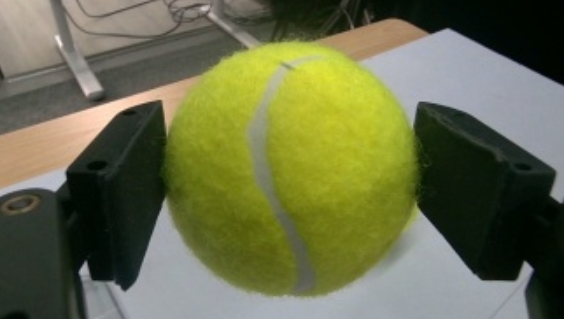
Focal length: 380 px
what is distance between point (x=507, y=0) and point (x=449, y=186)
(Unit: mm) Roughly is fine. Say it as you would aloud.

one thousand four hundred ten millimetres

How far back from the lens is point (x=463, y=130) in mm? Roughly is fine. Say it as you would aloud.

ninety-three millimetres

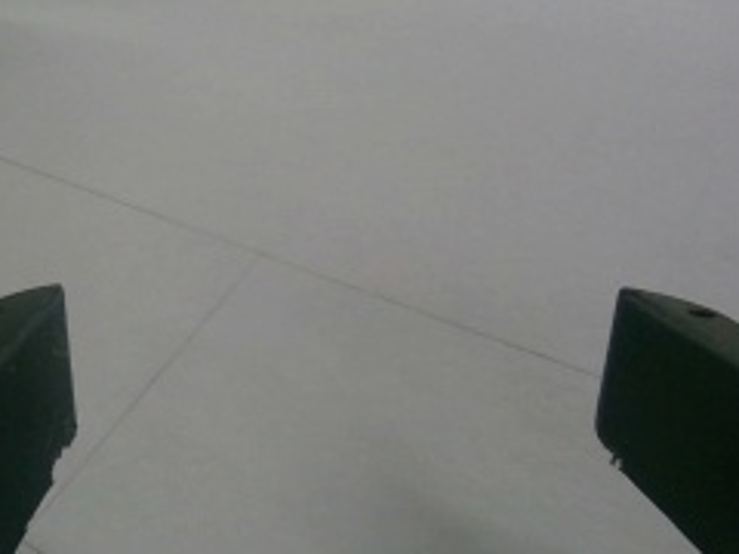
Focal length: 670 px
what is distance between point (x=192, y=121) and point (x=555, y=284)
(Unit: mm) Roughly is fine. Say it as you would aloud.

one hundred thirty-two millimetres

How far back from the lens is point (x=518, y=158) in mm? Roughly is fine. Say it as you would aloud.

two hundred nine millimetres

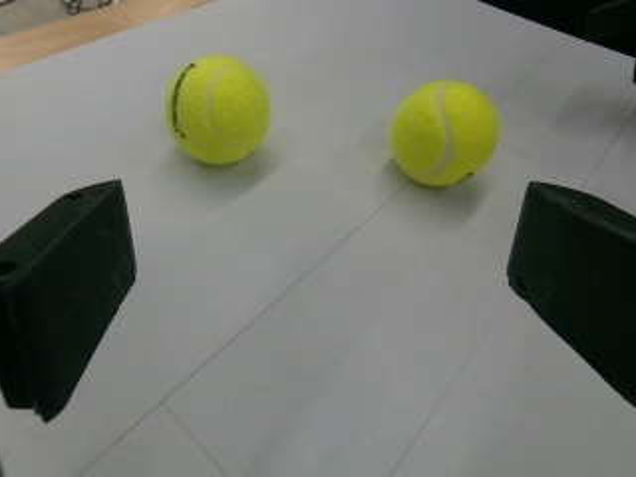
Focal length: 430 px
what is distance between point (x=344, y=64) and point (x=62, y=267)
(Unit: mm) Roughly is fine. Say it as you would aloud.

three hundred seventy-three millimetres

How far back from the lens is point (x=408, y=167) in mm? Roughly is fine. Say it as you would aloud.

two hundred eighty-one millimetres

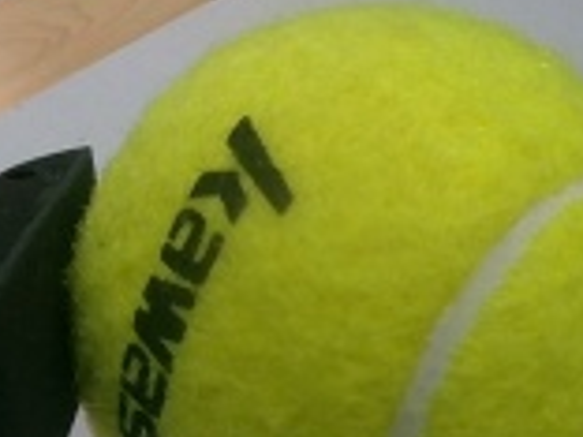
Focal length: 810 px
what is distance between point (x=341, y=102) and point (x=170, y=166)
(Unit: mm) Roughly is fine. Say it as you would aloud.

eighteen millimetres

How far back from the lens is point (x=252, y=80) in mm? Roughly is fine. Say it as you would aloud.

eighty-two millimetres

